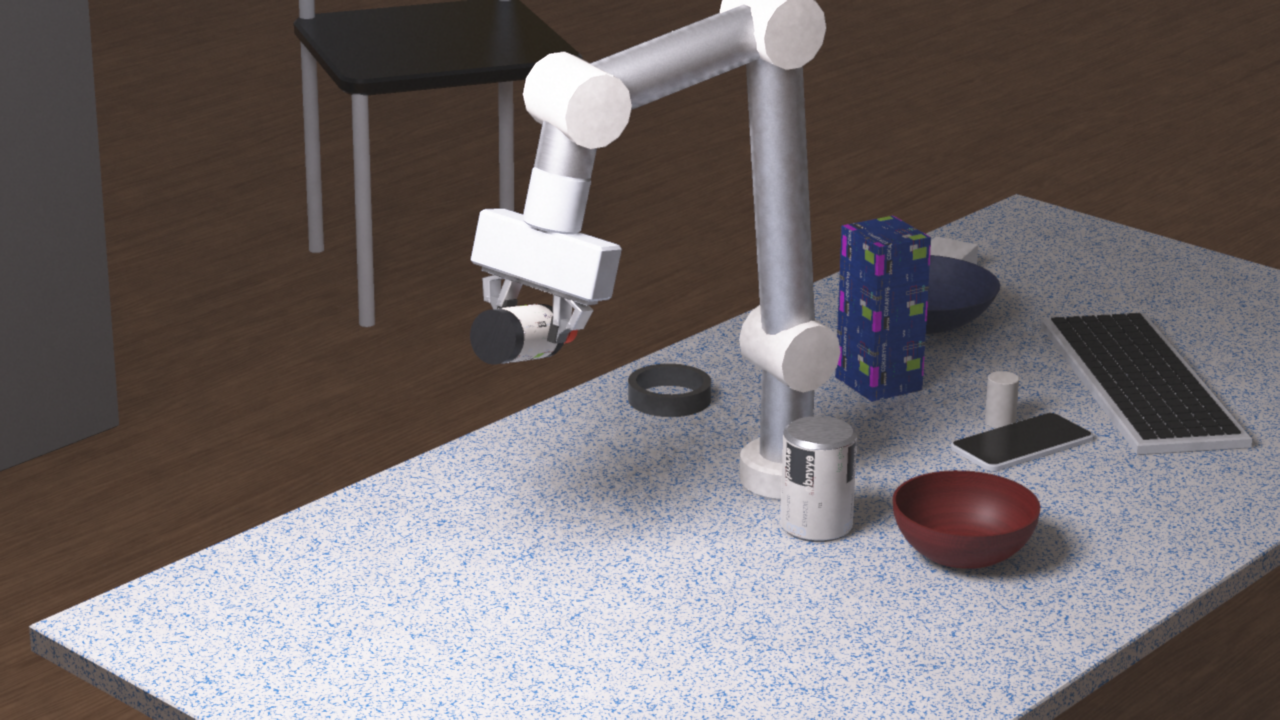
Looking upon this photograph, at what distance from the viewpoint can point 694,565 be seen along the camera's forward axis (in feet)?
8.852

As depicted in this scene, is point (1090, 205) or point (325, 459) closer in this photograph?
point (325, 459)

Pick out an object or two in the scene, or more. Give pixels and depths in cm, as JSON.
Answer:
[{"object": "bottle", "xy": [514, 334], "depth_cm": 256.1}, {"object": "box", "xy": [882, 307], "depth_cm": 301.8}]

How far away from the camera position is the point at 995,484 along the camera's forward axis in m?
2.762

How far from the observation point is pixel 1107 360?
313.6 centimetres

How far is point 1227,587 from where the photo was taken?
8.837 feet

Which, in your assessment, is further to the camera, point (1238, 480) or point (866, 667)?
point (1238, 480)

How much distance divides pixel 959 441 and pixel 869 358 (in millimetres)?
160

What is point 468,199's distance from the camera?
17.827 ft

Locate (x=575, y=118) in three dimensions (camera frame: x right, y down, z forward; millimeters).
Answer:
(-60, -226, 2539)

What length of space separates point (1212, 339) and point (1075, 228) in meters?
0.383

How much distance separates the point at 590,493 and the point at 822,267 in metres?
2.331

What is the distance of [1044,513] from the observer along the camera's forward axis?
9.223 ft

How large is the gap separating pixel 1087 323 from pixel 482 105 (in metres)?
2.928

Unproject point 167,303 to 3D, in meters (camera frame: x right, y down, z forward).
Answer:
(-0.857, -0.102, 4.922)

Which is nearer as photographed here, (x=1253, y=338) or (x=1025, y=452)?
(x=1025, y=452)

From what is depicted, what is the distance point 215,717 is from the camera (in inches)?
95.45

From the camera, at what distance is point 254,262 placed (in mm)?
5110
